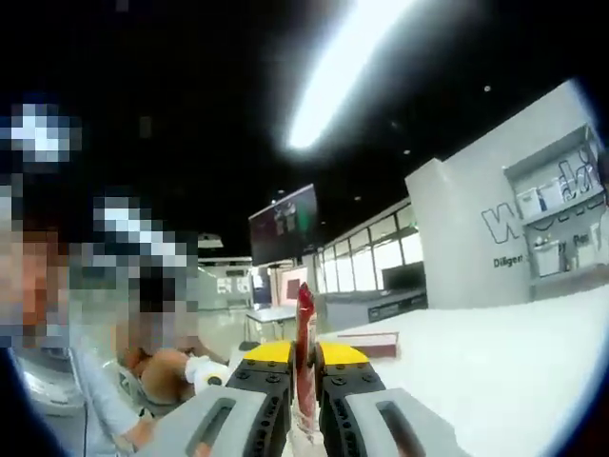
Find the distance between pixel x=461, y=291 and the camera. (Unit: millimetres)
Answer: 1938
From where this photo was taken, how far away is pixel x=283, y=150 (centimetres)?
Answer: 231
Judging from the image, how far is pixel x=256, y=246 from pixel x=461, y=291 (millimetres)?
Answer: 2452
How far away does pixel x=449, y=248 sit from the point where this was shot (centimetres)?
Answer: 215
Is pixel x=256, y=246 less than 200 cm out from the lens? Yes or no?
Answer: Yes.
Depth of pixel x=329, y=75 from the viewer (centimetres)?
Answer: 121
